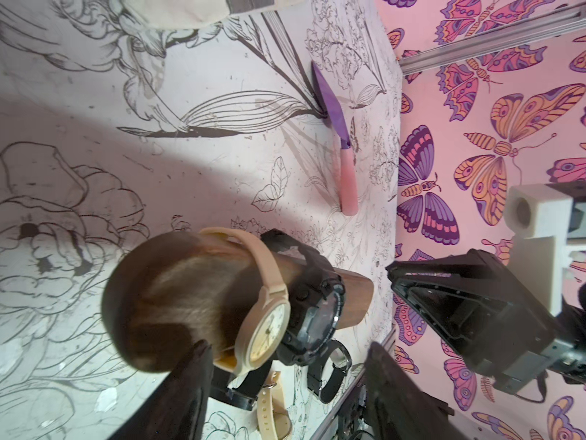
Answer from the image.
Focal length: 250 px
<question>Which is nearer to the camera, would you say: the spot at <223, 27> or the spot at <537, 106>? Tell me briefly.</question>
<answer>The spot at <223, 27>, by the look of it.</answer>
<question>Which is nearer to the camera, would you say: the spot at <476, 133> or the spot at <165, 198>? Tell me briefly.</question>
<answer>The spot at <165, 198>, by the look of it.</answer>
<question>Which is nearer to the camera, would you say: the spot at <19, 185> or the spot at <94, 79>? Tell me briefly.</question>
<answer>The spot at <19, 185>, by the look of it.</answer>
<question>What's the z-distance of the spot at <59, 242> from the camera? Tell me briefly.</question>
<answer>The depth is 12.4 cm.</answer>
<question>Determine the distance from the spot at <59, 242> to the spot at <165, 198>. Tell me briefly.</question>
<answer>Roughly 5.9 cm in a straight line.</answer>
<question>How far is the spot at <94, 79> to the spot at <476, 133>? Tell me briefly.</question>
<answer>Around 80.8 cm, point to point.</answer>
